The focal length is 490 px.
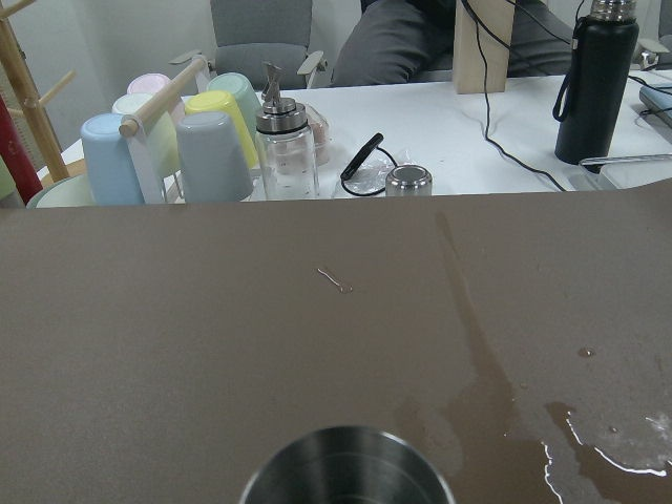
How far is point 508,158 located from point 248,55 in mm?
1567

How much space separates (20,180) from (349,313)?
503mm

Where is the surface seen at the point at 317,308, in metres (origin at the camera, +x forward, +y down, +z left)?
(0.330, 0.036, 0.013)

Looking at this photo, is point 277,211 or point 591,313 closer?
point 591,313

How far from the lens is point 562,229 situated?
385 millimetres

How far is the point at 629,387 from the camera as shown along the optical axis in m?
0.261

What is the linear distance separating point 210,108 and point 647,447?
474 millimetres

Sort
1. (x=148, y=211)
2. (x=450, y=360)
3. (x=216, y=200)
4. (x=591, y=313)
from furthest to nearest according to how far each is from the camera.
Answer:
1. (x=216, y=200)
2. (x=148, y=211)
3. (x=591, y=313)
4. (x=450, y=360)

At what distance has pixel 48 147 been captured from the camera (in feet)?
2.350

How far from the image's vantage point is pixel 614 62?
0.611 m

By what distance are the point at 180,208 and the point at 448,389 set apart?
11.94 inches

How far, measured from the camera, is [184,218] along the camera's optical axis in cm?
44.0

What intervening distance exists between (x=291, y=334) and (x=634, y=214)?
29.4cm

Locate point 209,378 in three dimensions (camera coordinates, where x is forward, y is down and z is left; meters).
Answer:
(0.287, 0.073, 0.075)

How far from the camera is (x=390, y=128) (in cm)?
85.4

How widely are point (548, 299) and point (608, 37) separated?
451 mm

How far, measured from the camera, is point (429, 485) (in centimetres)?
22.5

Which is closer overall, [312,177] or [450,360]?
[450,360]

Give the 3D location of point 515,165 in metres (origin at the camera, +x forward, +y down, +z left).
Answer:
(0.708, -0.130, -0.259)

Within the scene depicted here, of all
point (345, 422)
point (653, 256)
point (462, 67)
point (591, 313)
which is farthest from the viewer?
point (462, 67)

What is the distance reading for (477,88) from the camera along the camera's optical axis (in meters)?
0.963

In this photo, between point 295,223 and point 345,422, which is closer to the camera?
point 345,422

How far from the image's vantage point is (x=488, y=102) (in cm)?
92.4
